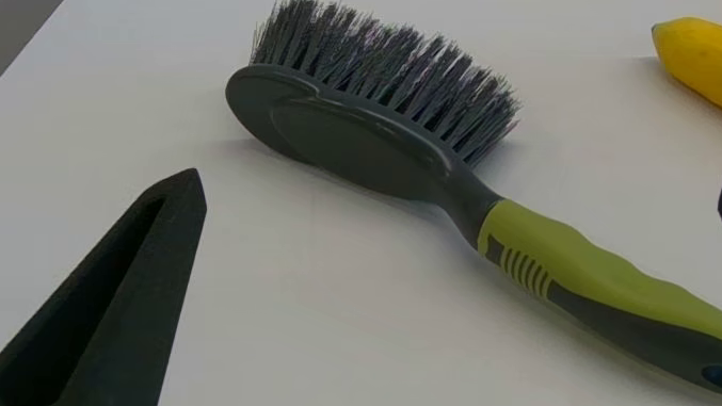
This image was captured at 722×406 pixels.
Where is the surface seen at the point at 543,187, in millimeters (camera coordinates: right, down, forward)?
(84, -7, 311)

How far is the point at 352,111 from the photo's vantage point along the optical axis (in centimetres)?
30.2

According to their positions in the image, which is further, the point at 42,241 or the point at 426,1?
the point at 426,1

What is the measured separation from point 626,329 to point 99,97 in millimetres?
328

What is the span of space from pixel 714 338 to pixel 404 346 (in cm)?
10.5

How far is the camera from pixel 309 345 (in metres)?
0.255

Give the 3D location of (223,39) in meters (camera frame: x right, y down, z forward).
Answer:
(-0.089, -0.107, 0.462)

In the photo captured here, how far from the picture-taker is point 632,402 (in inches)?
8.65

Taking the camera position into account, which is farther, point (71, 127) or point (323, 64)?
point (71, 127)

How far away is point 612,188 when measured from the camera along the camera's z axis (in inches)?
12.03

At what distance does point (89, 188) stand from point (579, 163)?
0.239m

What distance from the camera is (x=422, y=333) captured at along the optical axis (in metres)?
0.253

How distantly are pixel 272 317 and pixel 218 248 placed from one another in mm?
50

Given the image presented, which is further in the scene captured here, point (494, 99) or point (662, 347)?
point (494, 99)

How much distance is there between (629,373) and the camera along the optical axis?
0.750ft

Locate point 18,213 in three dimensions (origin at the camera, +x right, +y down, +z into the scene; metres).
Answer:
(-0.161, 0.005, 0.338)

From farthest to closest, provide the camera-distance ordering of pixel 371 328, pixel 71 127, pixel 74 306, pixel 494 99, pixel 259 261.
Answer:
pixel 71 127
pixel 494 99
pixel 259 261
pixel 371 328
pixel 74 306

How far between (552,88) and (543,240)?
15.7 cm

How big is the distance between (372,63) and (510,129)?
2.85 inches

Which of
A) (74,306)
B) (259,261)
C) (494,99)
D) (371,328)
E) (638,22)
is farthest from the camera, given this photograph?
(638,22)

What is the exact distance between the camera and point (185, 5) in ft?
1.680

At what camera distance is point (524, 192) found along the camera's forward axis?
1.017ft

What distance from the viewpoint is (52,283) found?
11.66 inches
